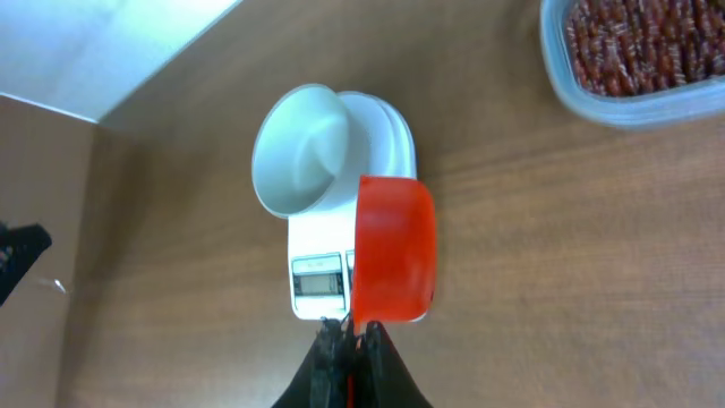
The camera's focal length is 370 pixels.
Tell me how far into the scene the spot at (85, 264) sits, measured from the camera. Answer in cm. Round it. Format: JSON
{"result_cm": 81}
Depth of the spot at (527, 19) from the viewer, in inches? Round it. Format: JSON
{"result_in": 12}
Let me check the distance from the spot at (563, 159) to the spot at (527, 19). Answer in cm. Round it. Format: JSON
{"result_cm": 13}
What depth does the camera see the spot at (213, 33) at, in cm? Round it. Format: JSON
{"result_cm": 65}
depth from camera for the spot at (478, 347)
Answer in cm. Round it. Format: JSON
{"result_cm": 29}
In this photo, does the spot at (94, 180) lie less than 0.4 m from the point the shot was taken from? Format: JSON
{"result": false}
